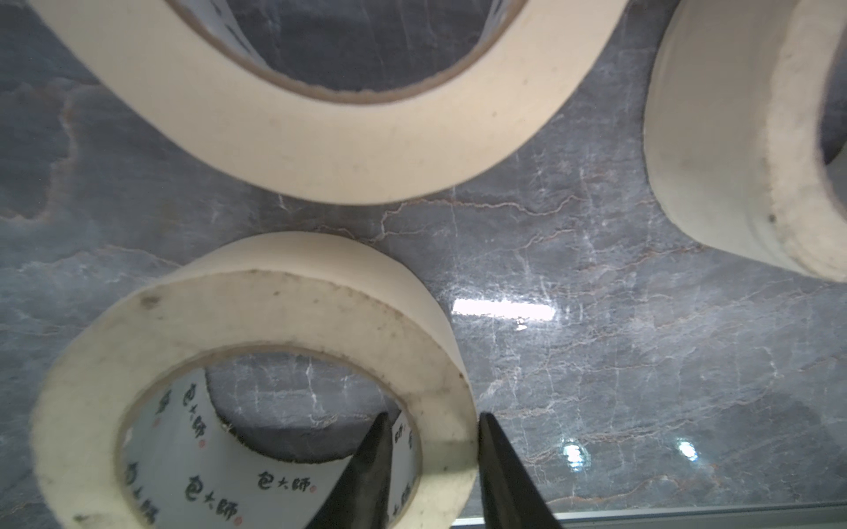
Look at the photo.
[request] Which direction along each gripper axis, and how far, to get the fingertips on the roll located at (745, 59)? Give it in centimetres. Roughly is fine. Answer in a sentence.
[reply] Along the gripper's own axes, the roll located at (745, 59) is offset from the fingertips by 8 cm right, 10 cm up and 3 cm forward.
